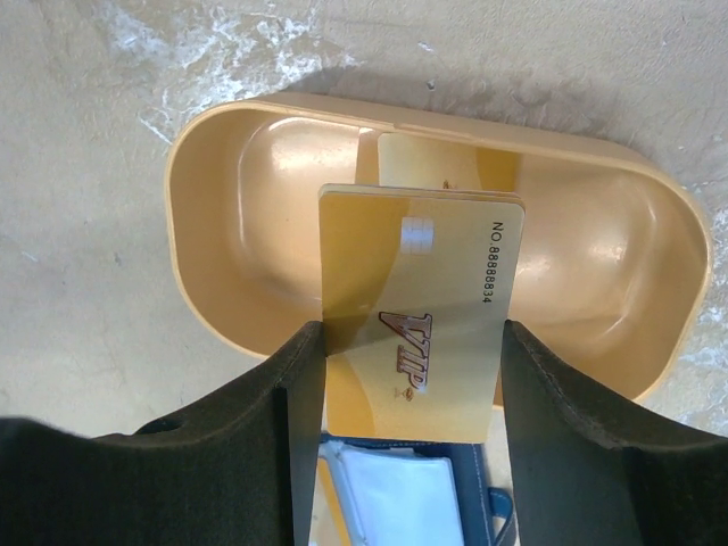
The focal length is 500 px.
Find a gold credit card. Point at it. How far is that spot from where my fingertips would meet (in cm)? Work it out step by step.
Where the fingertips would meet: at (415, 331), depth ~ 15.0 cm
Gold credit card: at (420, 245), depth ~ 13.3 cm
Ahead = object depth - fingertip depth = 13.3 - 15.0 = -1.7 cm
Right of the fingertips ~ 0.1 cm
Down from the fingertips ~ -2.5 cm
Total distance = sqrt(ahead**2 + right**2 + down**2) = sqrt((-1.7)**2 + 0.1**2 + (-2.5)**2) = 3.0 cm
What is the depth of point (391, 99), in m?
0.191
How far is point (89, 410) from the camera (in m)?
0.305
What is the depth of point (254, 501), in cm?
7.8
